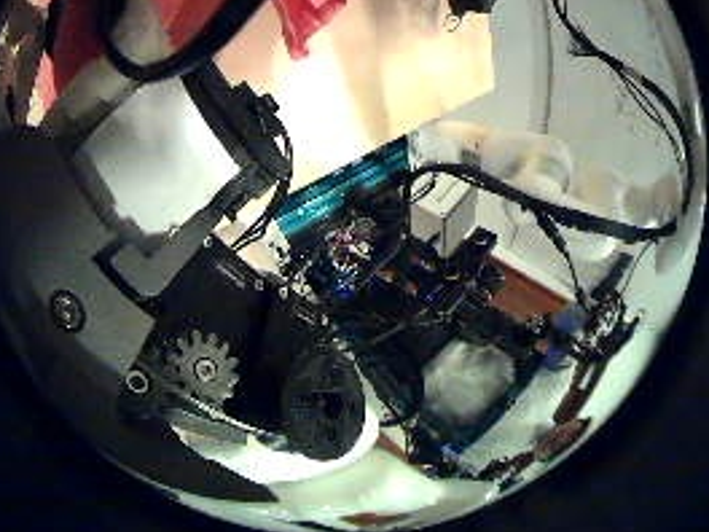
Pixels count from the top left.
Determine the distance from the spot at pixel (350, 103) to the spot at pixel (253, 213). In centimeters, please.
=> approximately 20.6 centimeters
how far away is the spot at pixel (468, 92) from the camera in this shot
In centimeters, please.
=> approximately 34.3 centimeters
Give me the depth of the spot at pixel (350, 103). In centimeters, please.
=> approximately 21.3 centimeters
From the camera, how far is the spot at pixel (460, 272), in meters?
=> approximately 0.235 meters
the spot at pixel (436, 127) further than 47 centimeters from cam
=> no
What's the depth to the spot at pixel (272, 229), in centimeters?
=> approximately 32.3 centimeters
